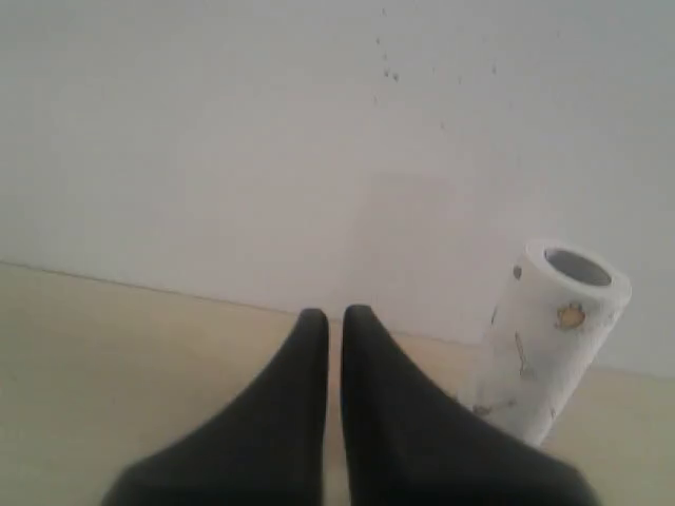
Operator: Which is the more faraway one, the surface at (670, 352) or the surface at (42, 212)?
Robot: The surface at (670, 352)
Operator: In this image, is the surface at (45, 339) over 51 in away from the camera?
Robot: No
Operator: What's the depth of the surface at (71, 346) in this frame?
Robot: 21.2 in
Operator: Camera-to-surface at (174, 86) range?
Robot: 20.2 in
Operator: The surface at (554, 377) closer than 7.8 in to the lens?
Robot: No
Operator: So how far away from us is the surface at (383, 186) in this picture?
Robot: 22.1 in
